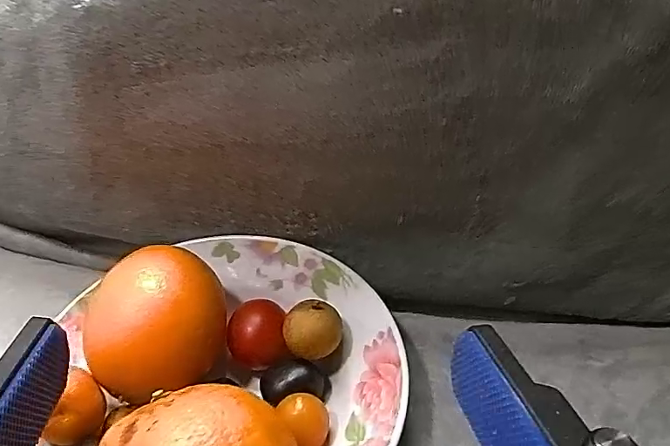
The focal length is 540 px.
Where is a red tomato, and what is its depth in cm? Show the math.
Location: (254, 326)
Endpoints: (254, 300), (257, 369)
Apparent size = √((257 - 254)² + (369 - 300)²) = 69 px
Physical size ≈ 3.3 cm
Distance = focal length × physical size / apparent size = 540 × 3.3 / 69 = 25.8 cm
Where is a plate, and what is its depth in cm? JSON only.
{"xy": [366, 401], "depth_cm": 20.5}
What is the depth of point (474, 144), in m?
0.20
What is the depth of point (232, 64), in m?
0.22
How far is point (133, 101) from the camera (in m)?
0.24
